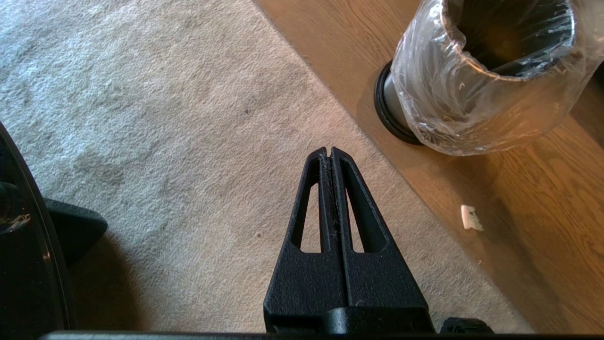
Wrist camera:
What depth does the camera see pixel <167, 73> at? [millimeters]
731

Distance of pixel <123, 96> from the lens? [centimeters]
71.9

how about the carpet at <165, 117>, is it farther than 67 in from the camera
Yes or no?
no

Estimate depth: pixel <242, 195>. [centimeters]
68.8

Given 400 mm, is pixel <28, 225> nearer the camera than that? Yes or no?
yes

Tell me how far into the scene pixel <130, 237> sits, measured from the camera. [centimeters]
66.8

